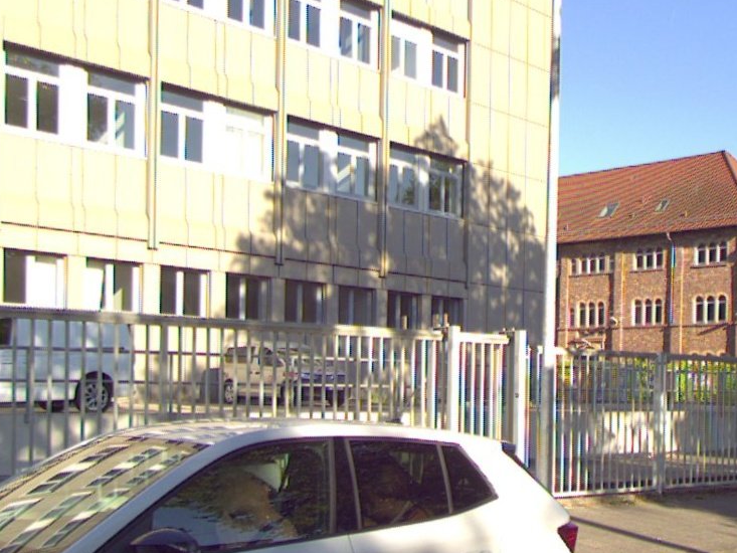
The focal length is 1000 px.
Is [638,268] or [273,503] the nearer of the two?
[273,503]

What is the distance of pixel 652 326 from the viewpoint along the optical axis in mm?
65128

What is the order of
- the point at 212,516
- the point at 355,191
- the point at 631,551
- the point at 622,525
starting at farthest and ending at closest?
the point at 355,191 > the point at 622,525 > the point at 631,551 > the point at 212,516

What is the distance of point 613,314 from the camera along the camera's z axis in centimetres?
6642

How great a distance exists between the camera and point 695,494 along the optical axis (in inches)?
516

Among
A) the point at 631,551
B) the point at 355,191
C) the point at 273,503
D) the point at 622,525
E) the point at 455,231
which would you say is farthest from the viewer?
the point at 455,231

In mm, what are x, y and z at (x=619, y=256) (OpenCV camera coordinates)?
(17103, -1294, 67478)

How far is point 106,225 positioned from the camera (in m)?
29.2

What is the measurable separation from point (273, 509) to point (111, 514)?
0.95 m

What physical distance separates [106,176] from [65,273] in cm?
302

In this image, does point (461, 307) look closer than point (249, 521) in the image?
No

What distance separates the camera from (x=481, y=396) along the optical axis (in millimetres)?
11663

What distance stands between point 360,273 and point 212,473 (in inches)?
1260

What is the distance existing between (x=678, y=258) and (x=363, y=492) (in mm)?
63427

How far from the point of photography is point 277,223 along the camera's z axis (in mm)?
33302

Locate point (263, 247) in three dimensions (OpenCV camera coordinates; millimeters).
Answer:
(-3359, -845, 32926)

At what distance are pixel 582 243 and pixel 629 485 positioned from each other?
58.6 metres

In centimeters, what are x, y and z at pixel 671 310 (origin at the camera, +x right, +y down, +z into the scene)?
(1976, 211, 6430)

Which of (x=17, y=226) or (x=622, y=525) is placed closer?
(x=622, y=525)

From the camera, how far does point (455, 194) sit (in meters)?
40.0

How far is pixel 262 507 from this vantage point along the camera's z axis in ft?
13.9

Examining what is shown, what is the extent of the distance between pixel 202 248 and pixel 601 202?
150 feet

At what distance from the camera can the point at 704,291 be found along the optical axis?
206 feet
